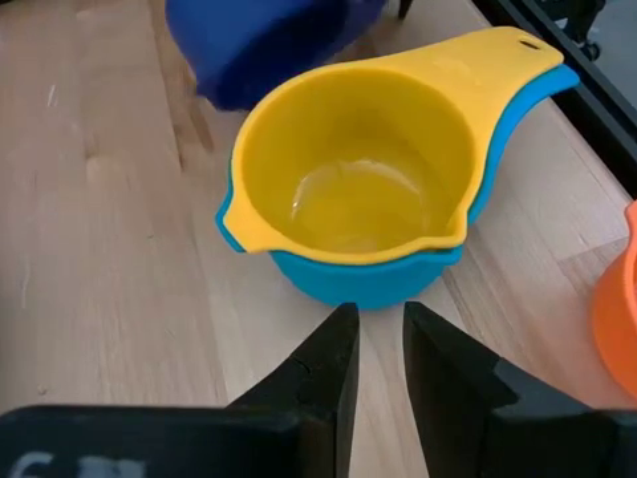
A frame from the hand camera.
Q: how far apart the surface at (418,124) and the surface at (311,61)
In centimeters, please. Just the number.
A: 7.7
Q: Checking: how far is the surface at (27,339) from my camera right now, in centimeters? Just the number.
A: 18.1
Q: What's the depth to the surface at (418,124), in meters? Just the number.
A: 0.163
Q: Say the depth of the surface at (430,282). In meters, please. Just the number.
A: 0.156
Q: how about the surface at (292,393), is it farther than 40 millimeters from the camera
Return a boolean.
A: True
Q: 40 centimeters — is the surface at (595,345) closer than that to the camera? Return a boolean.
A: True
